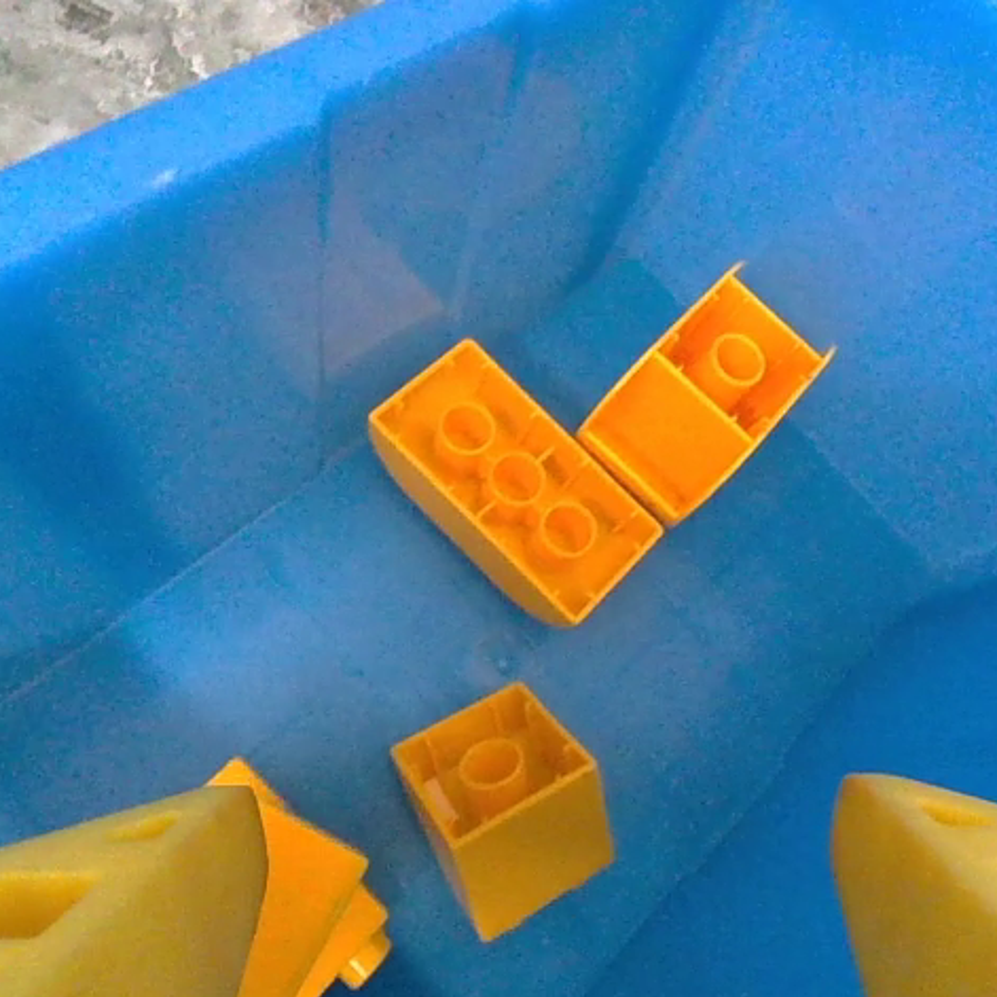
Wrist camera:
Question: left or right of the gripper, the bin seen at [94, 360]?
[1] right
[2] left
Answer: [2] left

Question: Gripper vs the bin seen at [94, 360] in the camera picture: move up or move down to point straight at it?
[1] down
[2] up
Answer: [2] up

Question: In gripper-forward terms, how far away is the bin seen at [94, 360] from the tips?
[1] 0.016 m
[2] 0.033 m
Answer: [2] 0.033 m

